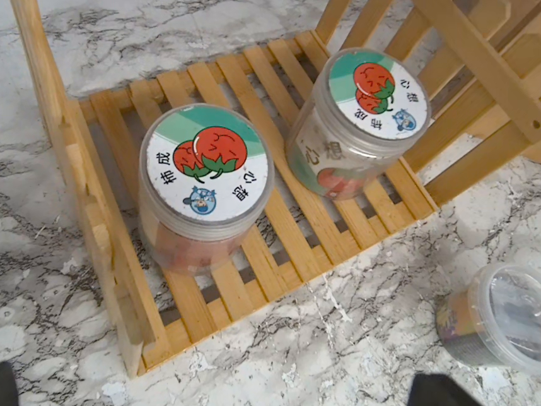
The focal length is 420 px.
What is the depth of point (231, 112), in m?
0.276
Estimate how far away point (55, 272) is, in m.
0.313
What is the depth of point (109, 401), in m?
0.283
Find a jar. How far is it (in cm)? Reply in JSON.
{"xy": [207, 177], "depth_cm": 25.1}
